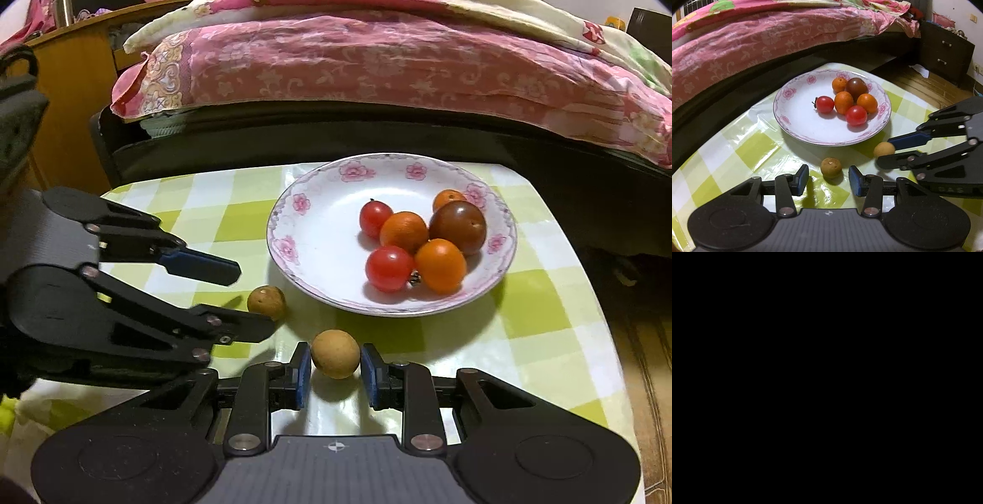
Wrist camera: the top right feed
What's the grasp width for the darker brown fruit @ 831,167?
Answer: Approx. 24 millimeters
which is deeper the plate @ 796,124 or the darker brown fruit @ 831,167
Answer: The plate
